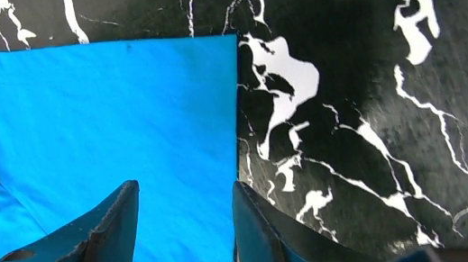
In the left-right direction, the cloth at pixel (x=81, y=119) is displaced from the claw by 6.0 centimeters to the left.
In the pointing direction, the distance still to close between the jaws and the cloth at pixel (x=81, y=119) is 6.1 centimeters.
